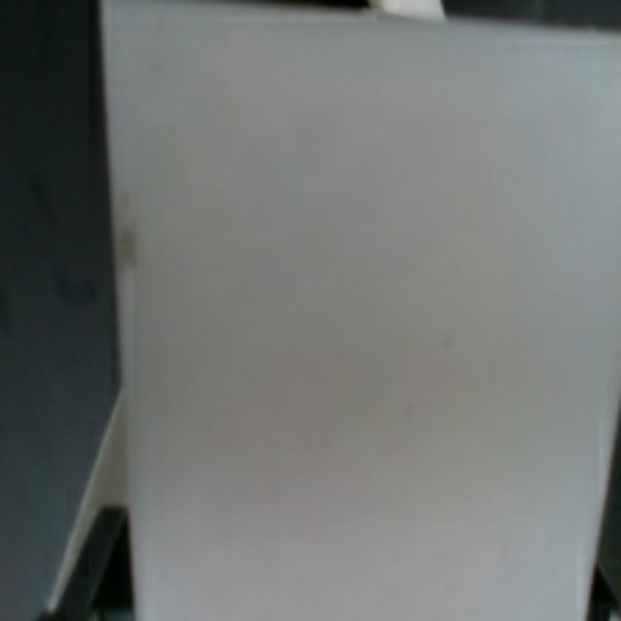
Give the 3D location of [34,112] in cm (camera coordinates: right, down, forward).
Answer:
(-13.1, -5.1, 20.4)

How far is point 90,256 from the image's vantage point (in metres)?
0.221

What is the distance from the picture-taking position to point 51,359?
0.229 meters

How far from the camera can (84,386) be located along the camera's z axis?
234 mm

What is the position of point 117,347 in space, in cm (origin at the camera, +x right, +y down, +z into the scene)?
(-10.4, 1.3, 23.2)

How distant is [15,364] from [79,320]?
0.120 feet

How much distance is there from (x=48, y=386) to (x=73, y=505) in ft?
0.139

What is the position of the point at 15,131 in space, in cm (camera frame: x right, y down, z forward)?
(-14.0, -4.6, 20.5)

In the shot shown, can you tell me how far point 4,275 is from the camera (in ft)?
0.716

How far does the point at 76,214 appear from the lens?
21.6 centimetres

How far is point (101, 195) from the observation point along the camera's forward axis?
215 millimetres

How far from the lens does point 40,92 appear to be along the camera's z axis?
203mm

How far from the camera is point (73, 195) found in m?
0.214

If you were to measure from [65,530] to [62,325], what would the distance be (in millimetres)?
71

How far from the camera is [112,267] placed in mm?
222
